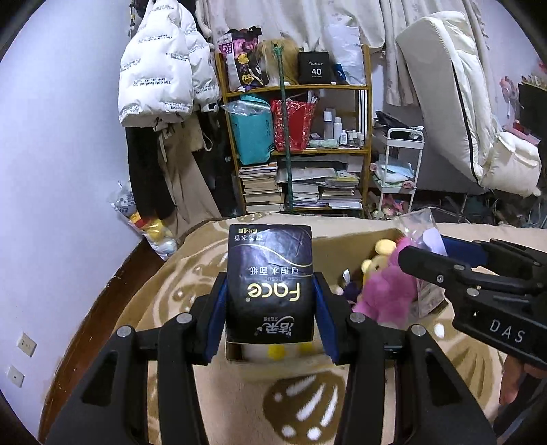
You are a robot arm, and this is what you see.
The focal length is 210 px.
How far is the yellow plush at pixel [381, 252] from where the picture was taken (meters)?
Maybe 0.260m.
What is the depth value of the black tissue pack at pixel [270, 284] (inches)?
4.0in, roughly.
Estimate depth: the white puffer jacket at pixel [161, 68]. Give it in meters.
Looks like 0.502m.
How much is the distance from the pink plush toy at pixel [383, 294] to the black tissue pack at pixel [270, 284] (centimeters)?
Around 13.4cm.
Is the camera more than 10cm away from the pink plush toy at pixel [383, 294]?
Yep.
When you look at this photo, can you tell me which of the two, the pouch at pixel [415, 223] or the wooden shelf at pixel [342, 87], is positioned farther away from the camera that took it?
That's the wooden shelf.
